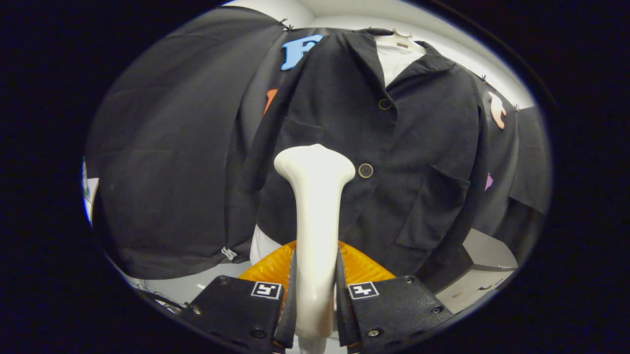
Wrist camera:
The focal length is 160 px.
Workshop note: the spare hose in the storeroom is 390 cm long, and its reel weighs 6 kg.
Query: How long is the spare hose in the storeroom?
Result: The spare hose is 390 cm long.
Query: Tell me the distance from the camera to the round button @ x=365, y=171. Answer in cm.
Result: 21.4 cm
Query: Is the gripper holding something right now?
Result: Yes, it is.
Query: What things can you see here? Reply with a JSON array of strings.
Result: ["dark jacket", "white handheld object with a flared head", "gripper with orange pads", "black curtain", "blue letter-shaped decoration", "light grey box-like object"]
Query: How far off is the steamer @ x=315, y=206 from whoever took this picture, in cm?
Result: 13.0 cm
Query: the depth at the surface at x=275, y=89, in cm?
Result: 69.7 cm
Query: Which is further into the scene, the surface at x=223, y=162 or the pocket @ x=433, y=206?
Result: the surface at x=223, y=162
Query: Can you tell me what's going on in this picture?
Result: A gripper with orange pads holds a white object with a flared head in front of a dark jacket hanging before black fabric.
